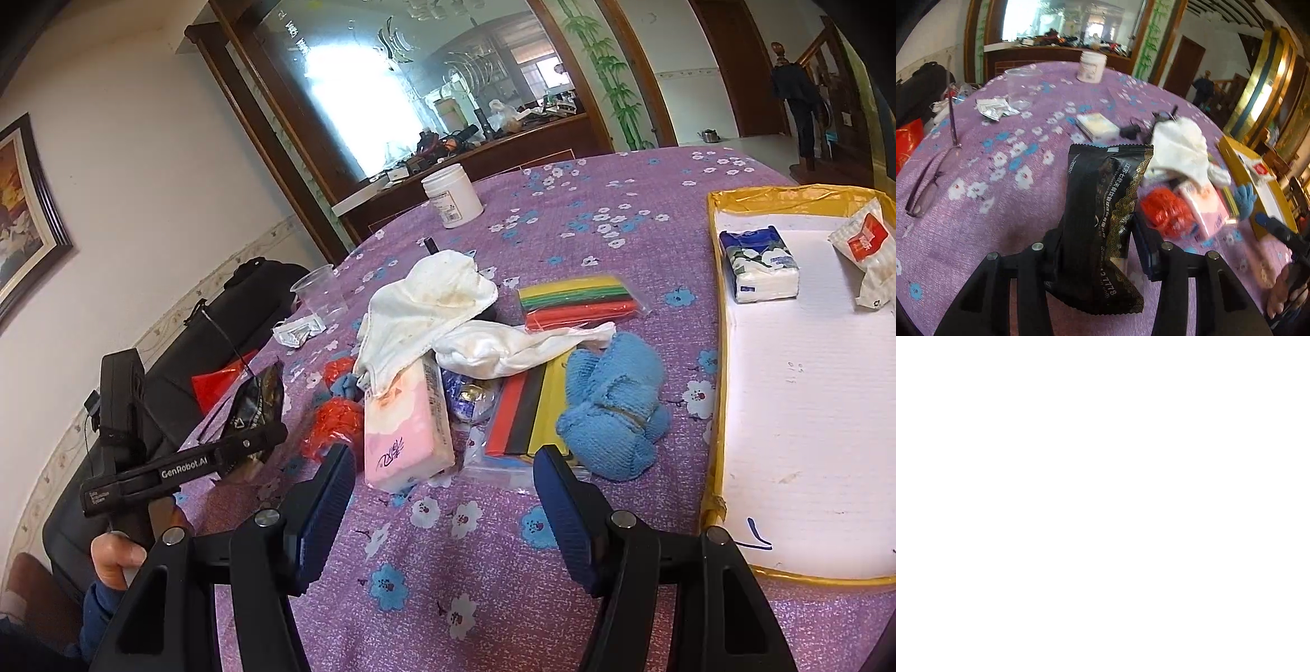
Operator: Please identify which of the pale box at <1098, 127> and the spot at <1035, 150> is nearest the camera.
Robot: spot at <1035, 150>
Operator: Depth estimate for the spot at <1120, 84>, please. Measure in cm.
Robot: 55.7
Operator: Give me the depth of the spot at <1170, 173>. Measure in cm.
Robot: 18.8
